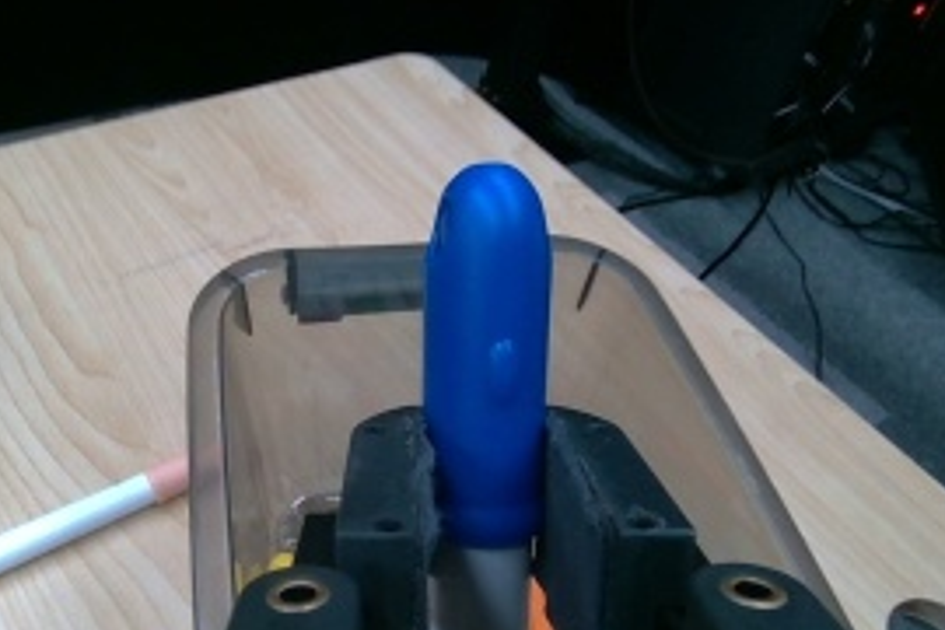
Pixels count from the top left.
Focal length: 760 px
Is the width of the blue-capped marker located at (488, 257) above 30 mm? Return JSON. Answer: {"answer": false}
